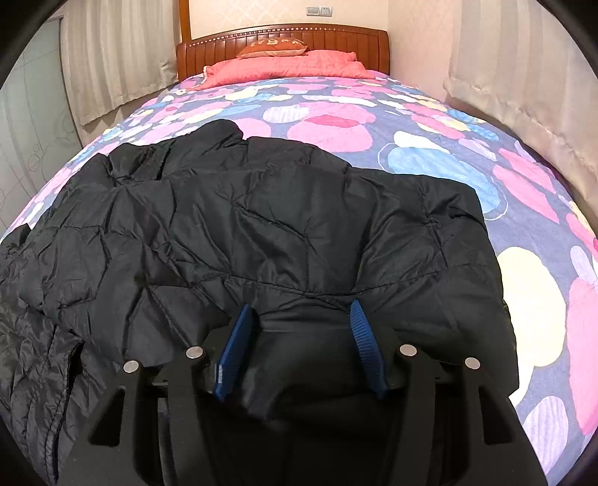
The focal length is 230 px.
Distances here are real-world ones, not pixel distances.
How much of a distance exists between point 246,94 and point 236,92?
0.111 m

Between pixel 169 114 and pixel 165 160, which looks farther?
pixel 169 114

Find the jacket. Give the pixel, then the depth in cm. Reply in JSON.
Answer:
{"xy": [261, 224], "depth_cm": 12.9}

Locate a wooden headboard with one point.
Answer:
[283, 31]

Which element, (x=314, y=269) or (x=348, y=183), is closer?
(x=314, y=269)

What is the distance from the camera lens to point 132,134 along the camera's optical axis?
1.402ft

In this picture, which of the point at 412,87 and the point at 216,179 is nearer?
the point at 216,179

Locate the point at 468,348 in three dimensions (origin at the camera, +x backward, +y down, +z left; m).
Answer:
(-0.081, 0.046, -0.079)

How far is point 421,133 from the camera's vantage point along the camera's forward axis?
30.6cm

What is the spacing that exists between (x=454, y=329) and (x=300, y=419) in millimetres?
81

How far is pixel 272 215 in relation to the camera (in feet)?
0.427

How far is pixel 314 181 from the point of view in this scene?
0.136 meters

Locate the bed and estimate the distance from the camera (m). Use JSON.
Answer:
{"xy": [429, 149], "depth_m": 0.263}

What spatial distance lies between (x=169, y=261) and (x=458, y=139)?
46.7cm

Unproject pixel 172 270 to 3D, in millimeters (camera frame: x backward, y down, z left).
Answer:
(-119, 11, 76)

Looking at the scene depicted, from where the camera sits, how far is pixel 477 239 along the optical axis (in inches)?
4.47

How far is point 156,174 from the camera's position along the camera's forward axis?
0.188m

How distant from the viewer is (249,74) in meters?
0.841

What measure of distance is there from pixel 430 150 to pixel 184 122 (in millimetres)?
484

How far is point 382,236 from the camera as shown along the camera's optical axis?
12.2 centimetres

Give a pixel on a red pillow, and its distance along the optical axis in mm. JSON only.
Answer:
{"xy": [283, 63], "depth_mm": 838}
